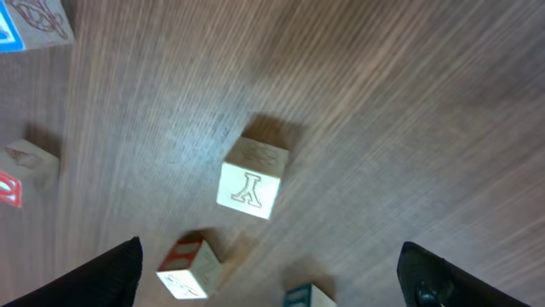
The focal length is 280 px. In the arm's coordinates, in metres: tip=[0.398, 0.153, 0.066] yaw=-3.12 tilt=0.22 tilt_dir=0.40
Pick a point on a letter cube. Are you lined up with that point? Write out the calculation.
Letter cube: at (252, 182)
Going straight down, the gripper lands at: (297, 149)
Error right in the image ≈ -0.019 m
Error up in the image ≈ -0.006 m
Image right, in the arm's axes = (cos(yaw), sin(yaw)) = (cos(-3.12), sin(-3.12)) = (-1.000, -0.022)
Image up, in the arm's axes = (-sin(yaw), cos(yaw)) = (0.022, -1.000)
Move = error right · image right + error up · image up = -0.019 · (-1.000, -0.022) + (-0.006) · (0.022, -1.000) = (0.019, 0.006) m
Goal = tip + move = (0.398, 0.153) + (0.019, 0.006) = (0.417, 0.159) m
Length of the move = √(0.019² + 0.006²) = 0.01992 m
Lined up (within 0.02 m)? 0.01992 < 0.02, so yes
